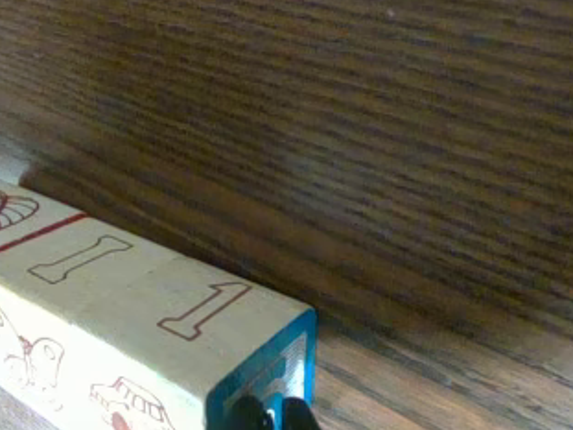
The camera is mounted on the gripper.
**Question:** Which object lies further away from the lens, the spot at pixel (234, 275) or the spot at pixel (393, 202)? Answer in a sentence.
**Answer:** In terms of distance to the camera, between the spot at pixel (234, 275) and the spot at pixel (393, 202) the larger belongs to the spot at pixel (234, 275).

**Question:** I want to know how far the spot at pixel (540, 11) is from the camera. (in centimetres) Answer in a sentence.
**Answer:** In camera coordinates, the spot at pixel (540, 11) has a depth of 7 centimeters.

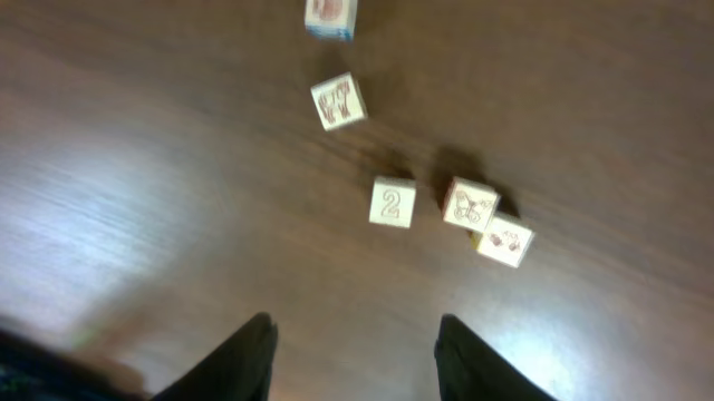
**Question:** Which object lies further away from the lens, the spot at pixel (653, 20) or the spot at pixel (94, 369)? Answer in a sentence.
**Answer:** In terms of distance to the camera, between the spot at pixel (653, 20) and the spot at pixel (94, 369) the larger belongs to the spot at pixel (94, 369).

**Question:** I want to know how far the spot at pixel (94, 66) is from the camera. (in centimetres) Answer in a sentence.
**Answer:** In camera coordinates, the spot at pixel (94, 66) has a depth of 32 centimeters.

